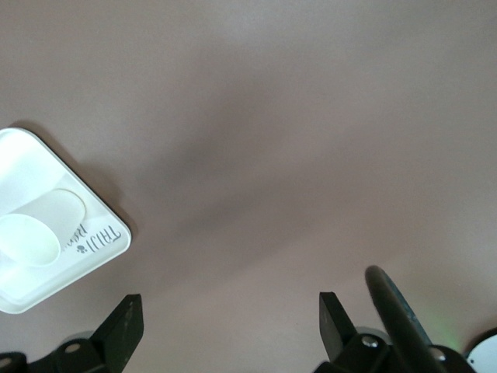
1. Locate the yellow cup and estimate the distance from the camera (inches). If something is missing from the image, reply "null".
null
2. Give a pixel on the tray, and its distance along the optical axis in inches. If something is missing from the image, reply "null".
(93, 241), 18 in
